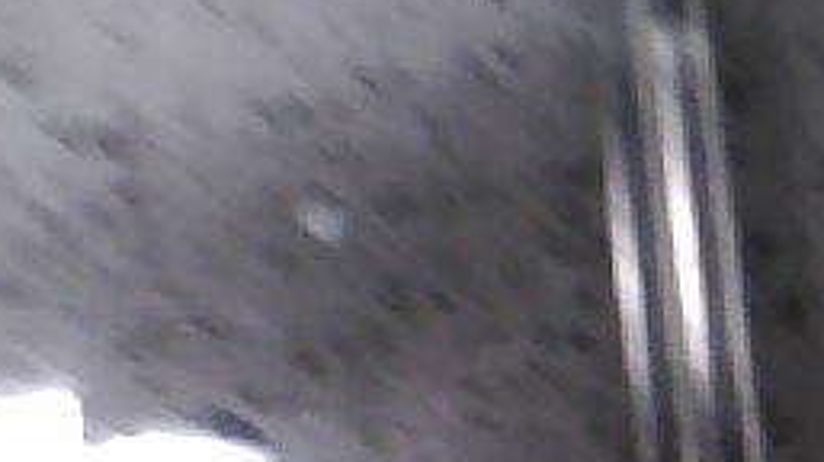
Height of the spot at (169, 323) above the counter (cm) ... 0
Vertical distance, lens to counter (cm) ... 15
